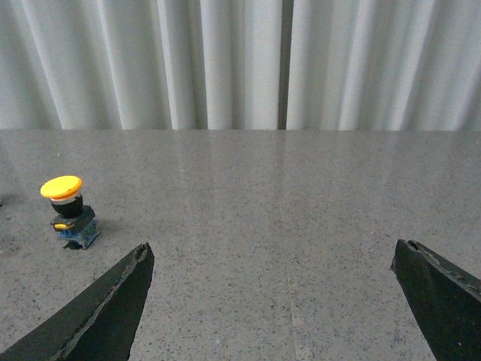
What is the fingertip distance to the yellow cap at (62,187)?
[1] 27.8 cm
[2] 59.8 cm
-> 1
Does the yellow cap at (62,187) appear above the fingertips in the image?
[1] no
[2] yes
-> 2
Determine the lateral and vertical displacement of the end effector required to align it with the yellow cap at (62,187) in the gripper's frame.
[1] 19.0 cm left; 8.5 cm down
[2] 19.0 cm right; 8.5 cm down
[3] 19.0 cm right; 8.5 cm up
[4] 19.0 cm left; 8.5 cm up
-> 1
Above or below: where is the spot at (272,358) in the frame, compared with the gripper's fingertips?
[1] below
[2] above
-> 1
